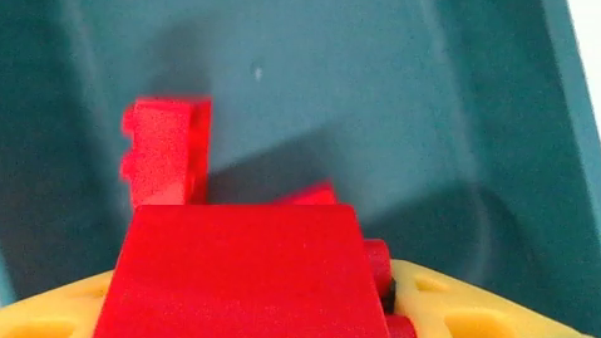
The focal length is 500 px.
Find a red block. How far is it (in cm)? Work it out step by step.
Pixel: (237, 303)
Edge pixels: (104, 302), (379, 302)
Size in pixels = 379 − 104 = 275 px
Actual size ≈ 3.5 cm
Depth = focal length × actual size ÷ size in pixels = 500 × 3.5 ÷ 275 = 6.4 cm
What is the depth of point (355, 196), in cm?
18.7
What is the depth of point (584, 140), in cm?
11.8
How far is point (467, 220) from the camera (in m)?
0.181
